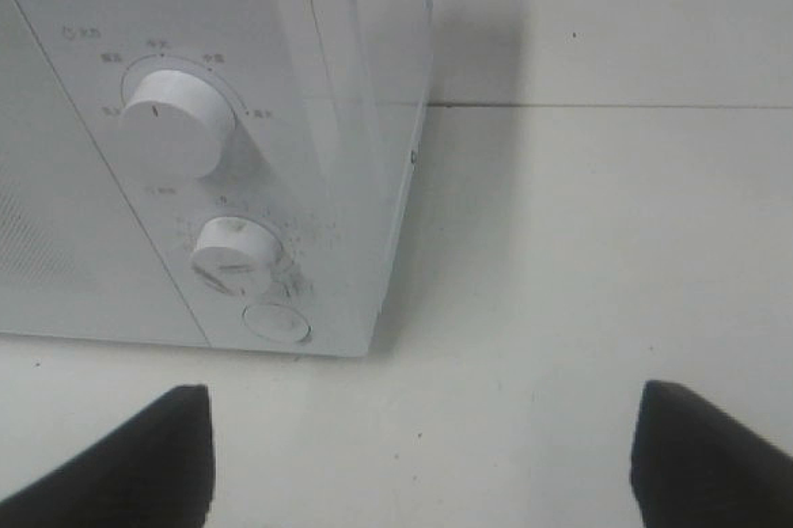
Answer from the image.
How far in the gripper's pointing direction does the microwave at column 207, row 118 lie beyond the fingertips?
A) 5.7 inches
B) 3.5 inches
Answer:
A
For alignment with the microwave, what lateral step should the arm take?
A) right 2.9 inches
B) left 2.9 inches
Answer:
B
